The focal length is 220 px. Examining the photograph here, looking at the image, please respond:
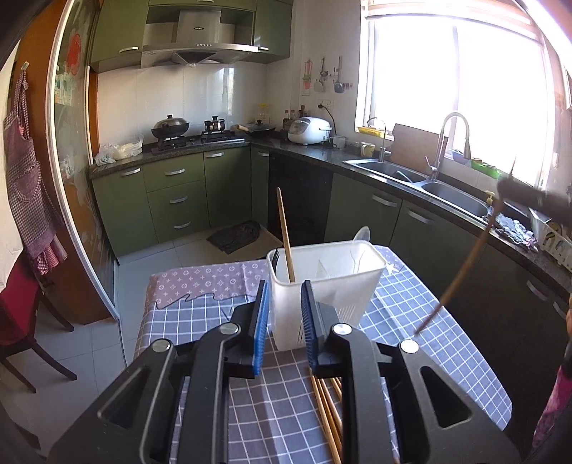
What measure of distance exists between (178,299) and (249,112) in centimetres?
217.1

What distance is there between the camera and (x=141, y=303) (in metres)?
1.165

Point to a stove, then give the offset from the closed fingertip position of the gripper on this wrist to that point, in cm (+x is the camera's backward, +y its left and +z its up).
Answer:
(194, 140), offset (-142.6, 72.2, 78.7)

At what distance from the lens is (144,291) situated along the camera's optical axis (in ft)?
4.122

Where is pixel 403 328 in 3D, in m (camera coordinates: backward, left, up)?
(-0.338, -0.222, -0.176)

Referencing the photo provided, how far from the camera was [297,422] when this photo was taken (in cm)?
20.8

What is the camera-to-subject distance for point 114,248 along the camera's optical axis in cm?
135.3

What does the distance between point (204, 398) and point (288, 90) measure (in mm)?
2240

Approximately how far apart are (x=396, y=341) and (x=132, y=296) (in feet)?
5.007

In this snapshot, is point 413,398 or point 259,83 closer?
point 413,398

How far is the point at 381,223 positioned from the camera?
0.926 meters

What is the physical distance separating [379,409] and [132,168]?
165.1 centimetres

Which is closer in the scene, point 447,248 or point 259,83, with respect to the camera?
point 447,248

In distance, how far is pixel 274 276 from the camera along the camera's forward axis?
232mm

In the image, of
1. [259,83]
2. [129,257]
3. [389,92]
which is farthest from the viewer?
[259,83]

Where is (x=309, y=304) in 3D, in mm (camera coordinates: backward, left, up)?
(-97, -12, -32)

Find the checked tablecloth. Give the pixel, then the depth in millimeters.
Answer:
(279, 403), 232 millimeters

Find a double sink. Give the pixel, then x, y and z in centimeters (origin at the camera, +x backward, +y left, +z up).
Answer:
(425, 181), at (-94.5, -73.5, 27.0)

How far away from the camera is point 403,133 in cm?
117.2

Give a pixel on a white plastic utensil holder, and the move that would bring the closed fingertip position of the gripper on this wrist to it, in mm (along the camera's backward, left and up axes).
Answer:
[324, 282], offset (-101, -44, -18)

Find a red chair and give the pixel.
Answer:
(21, 321)

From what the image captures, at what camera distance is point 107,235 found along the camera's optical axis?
1.325 meters
